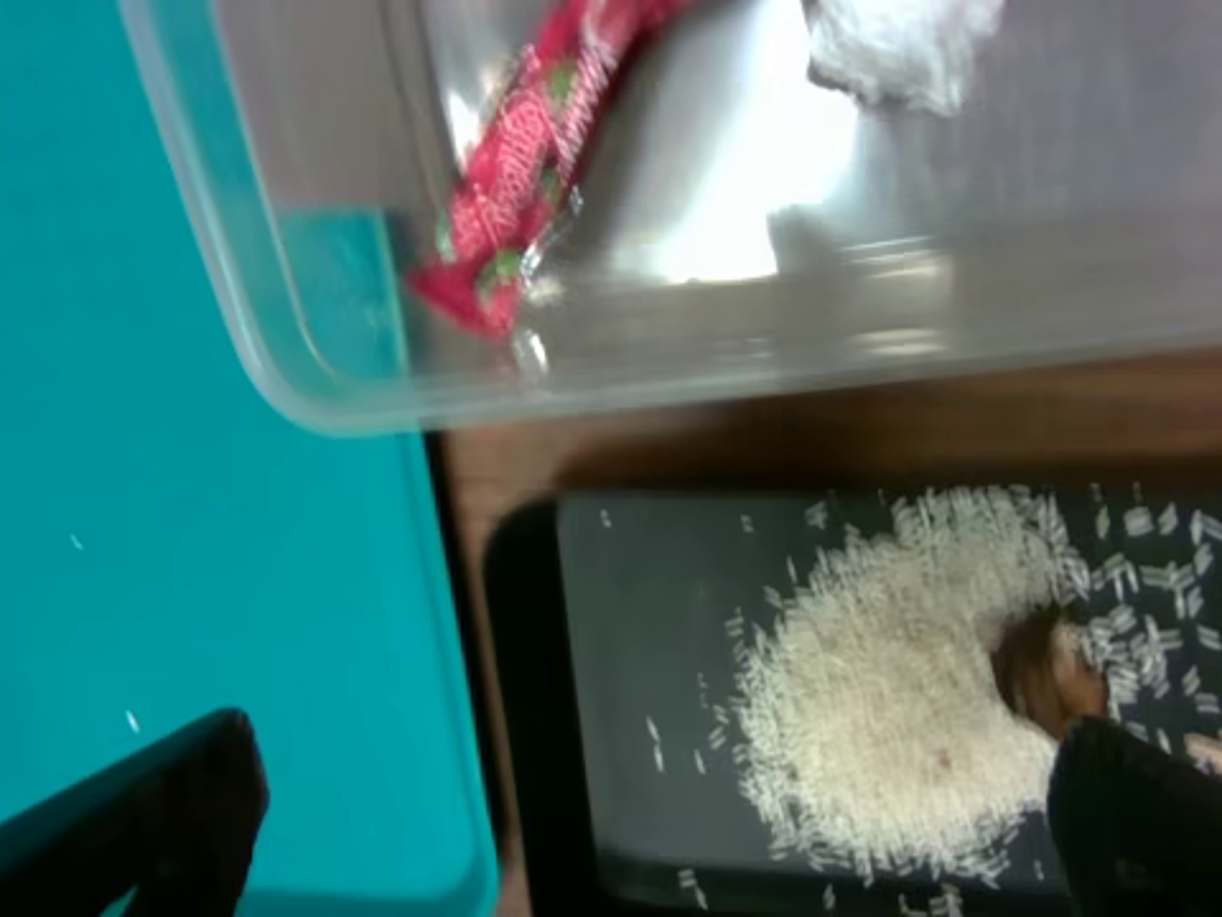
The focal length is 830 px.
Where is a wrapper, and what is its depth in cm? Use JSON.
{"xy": [535, 154], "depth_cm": 19.2}
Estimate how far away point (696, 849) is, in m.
0.298
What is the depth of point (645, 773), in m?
0.293
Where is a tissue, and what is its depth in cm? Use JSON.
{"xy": [889, 49], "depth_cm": 18.5}
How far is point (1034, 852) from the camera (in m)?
0.272
